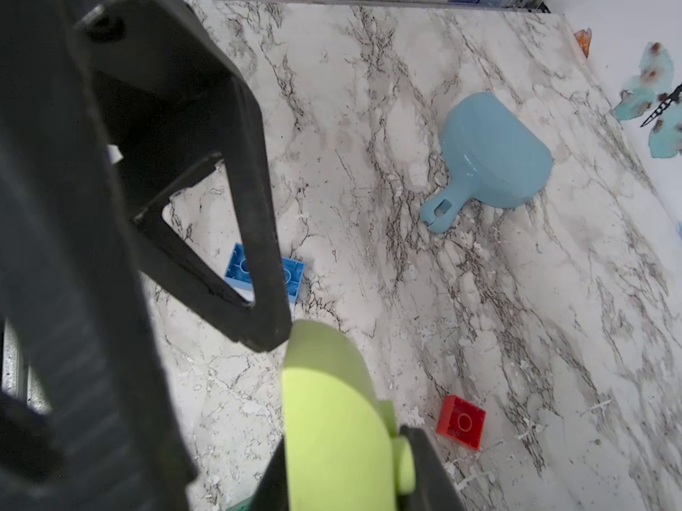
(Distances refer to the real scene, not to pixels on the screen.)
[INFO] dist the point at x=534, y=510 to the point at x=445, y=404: 11.5 cm
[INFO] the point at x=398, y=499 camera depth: 7.1 cm
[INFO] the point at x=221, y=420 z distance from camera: 30.1 cm
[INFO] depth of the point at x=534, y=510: 33.2 cm
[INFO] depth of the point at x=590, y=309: 41.4 cm
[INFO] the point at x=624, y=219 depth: 46.9 cm
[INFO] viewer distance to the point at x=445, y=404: 33.5 cm
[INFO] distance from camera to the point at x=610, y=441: 36.9 cm
